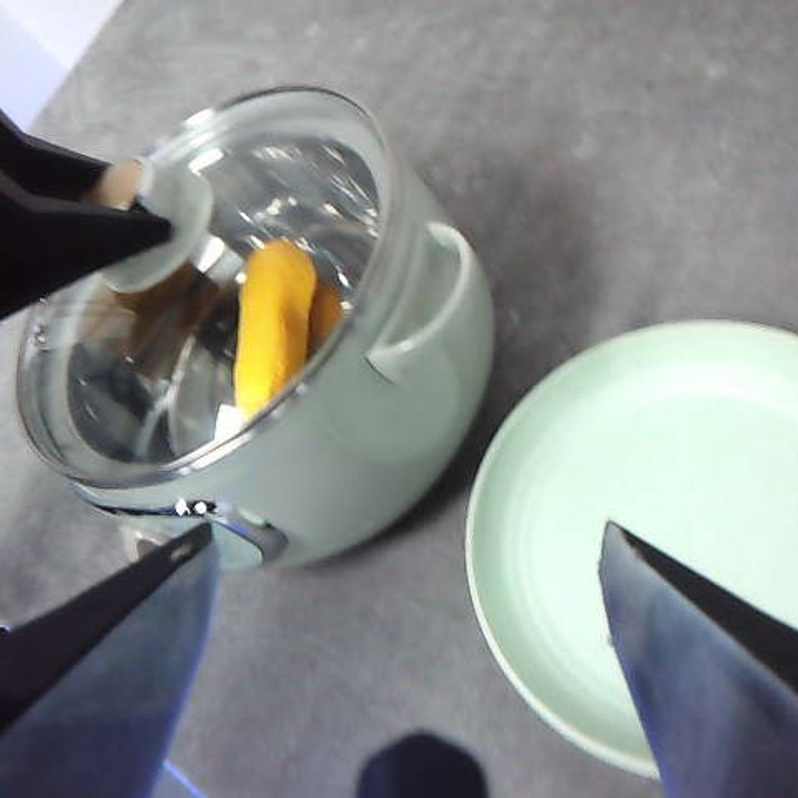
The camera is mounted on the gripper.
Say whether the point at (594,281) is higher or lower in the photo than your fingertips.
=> higher
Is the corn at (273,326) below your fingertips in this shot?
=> no
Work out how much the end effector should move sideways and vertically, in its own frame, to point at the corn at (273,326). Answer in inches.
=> 2.9 inches left, 1.6 inches down
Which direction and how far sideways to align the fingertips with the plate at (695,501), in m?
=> 0.134 metres right
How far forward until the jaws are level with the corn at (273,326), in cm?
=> 28.3 centimetres
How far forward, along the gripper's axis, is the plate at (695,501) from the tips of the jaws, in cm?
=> 19.5 centimetres
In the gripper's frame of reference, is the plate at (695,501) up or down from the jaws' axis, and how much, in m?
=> 0.101 metres down
